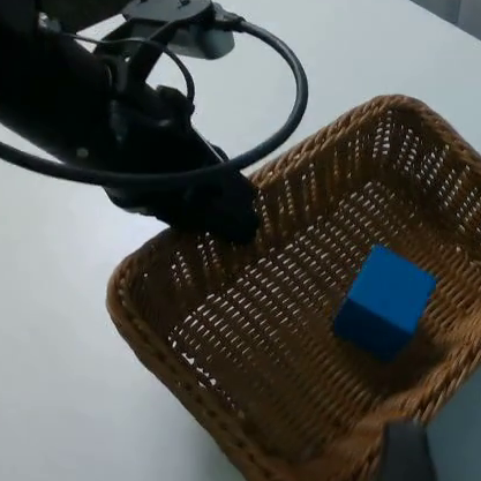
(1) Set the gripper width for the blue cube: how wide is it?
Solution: Approximately 5.0 cm.
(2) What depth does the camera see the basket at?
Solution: Approximately 53.6 cm.
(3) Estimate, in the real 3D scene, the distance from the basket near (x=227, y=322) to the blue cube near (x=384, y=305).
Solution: Approximately 13.2 cm.
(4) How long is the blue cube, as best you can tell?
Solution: Approximately 7.4 cm.
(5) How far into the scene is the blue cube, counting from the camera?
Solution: Approximately 47.3 cm.
